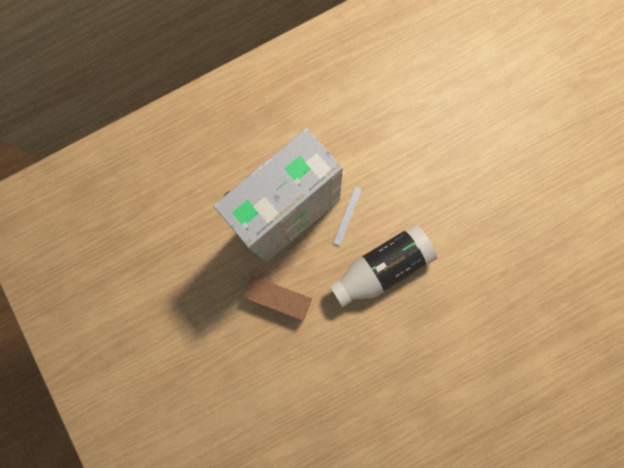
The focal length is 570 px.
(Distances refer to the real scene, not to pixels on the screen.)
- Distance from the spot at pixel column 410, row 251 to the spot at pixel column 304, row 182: 174 mm
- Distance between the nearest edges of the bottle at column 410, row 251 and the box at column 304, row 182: 70 mm
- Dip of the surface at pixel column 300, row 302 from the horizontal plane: 0°
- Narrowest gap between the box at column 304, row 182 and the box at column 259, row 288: 22 mm
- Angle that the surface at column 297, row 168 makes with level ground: 0°
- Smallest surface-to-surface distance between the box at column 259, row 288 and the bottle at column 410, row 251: 26 mm
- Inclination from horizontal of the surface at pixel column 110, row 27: 90°
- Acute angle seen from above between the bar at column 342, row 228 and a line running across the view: 69°
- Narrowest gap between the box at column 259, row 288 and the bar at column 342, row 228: 73 mm
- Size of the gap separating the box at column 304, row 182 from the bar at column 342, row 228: 12 mm
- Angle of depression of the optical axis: 82°
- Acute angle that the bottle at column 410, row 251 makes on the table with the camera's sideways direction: 31°
